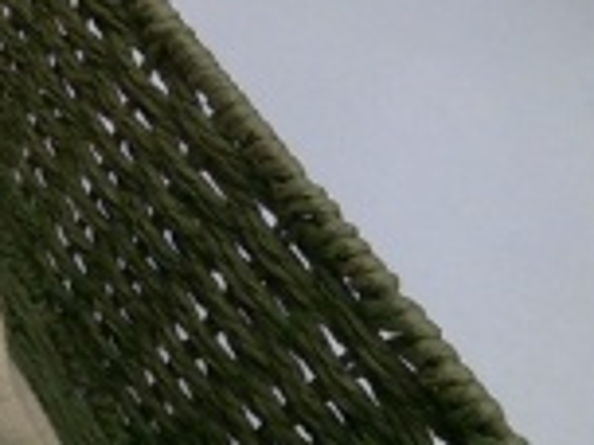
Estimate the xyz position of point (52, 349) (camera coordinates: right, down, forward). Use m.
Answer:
(-0.072, 0.038, 0.245)

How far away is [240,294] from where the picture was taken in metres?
0.179

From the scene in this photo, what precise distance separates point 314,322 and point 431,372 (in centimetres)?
2.6

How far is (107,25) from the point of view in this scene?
0.186 metres

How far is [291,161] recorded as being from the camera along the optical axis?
16.3 cm

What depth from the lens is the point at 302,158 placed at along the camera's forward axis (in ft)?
1.140

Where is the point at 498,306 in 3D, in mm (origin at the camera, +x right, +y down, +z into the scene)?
(75, 32, 344)

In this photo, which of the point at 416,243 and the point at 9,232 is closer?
the point at 9,232

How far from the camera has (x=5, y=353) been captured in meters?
0.164

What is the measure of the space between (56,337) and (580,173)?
0.898 ft

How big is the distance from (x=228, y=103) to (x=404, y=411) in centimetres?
6.6

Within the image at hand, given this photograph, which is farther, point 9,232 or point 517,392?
point 517,392

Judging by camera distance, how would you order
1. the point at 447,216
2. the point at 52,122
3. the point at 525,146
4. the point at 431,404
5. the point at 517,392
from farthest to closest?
the point at 525,146 > the point at 447,216 > the point at 517,392 > the point at 52,122 > the point at 431,404

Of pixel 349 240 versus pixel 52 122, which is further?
pixel 52 122

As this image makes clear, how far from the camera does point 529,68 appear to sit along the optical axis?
0.462m

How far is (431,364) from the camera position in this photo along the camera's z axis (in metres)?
0.150

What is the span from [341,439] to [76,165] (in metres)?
0.097

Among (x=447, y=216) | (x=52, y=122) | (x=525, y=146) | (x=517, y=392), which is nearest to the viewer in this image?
(x=52, y=122)

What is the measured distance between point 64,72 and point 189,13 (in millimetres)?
180

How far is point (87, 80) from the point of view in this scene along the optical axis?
199 millimetres

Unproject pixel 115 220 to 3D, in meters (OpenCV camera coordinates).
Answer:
(-0.045, -0.001, 0.206)

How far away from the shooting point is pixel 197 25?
0.372 m

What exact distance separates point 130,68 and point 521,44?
336 millimetres
